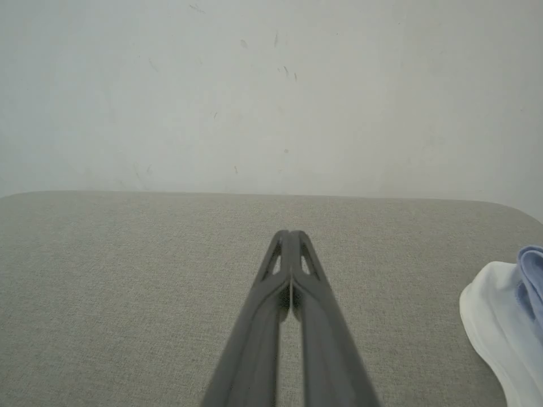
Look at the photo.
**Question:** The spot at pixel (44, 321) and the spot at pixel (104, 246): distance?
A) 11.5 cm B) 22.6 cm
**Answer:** A)

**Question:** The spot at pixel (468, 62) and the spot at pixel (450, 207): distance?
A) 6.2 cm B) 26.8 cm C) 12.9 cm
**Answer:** B)

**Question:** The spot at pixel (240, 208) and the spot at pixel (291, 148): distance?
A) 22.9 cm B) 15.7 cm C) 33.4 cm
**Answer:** A)

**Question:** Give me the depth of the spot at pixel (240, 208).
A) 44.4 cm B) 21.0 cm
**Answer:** A)

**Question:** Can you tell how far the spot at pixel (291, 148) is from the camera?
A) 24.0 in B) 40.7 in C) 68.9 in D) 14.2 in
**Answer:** A)

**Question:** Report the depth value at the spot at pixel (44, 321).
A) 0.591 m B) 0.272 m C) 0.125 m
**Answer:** B)

